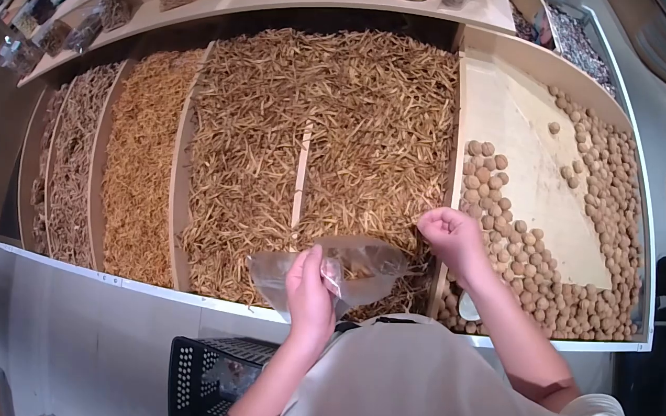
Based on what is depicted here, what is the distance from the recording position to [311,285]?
397 mm

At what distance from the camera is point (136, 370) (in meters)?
1.476

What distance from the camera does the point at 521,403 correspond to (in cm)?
22.5

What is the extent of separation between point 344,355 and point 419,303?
325mm

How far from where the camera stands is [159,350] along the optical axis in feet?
5.096

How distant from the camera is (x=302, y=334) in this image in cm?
39.2

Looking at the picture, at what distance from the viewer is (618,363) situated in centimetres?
109.6

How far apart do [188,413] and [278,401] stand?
95.9cm

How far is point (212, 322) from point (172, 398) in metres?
0.500

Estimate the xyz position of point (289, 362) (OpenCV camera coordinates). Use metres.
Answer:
(-0.062, 0.202, 0.388)

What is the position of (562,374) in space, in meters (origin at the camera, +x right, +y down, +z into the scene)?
(0.325, 0.226, 0.322)

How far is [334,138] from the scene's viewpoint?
2.002ft

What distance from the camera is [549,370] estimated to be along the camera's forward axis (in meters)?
0.331

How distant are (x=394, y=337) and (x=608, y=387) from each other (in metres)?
1.736

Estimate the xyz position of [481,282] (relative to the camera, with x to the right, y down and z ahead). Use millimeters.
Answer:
(212, 103, 415)

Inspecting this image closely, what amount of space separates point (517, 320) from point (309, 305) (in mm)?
296

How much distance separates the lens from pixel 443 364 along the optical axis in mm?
326

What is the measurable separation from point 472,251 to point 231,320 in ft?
4.016
